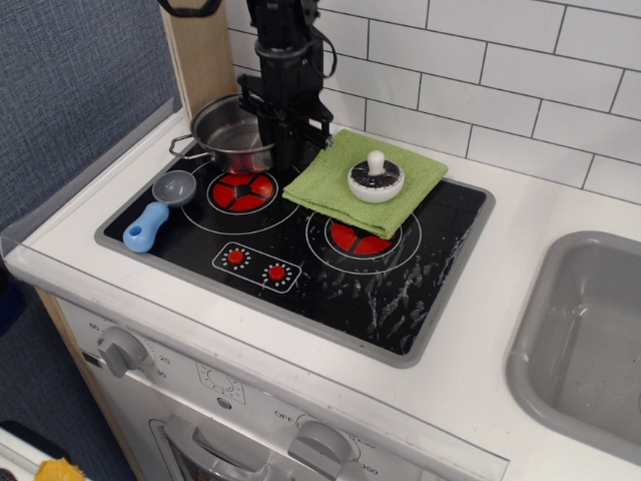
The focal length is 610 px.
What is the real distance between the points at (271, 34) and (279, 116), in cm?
7.4
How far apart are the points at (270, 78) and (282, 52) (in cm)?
3.0
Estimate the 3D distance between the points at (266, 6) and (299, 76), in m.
0.06
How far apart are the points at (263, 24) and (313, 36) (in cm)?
4.7
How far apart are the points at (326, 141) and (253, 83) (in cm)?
8.5
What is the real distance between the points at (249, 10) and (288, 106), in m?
0.08
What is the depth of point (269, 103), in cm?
49.2
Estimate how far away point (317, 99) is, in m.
0.49
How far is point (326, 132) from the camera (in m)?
0.48
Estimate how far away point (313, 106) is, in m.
0.48
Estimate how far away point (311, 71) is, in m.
0.49
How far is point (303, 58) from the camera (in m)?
0.47
